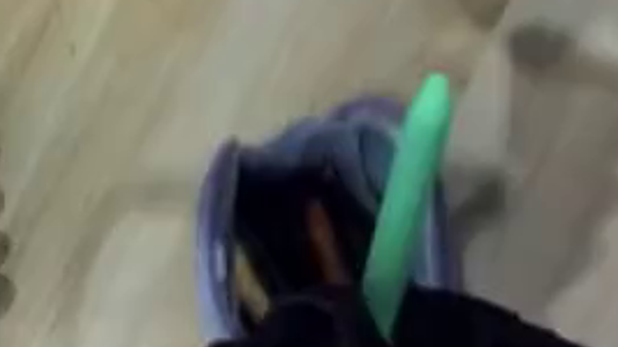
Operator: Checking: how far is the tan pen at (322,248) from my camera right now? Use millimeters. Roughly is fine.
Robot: 393 mm
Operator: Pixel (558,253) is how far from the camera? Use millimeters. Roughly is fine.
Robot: 419 mm
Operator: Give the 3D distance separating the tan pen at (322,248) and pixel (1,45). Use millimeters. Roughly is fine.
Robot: 207 mm
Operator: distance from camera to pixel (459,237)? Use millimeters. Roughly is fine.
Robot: 420 mm
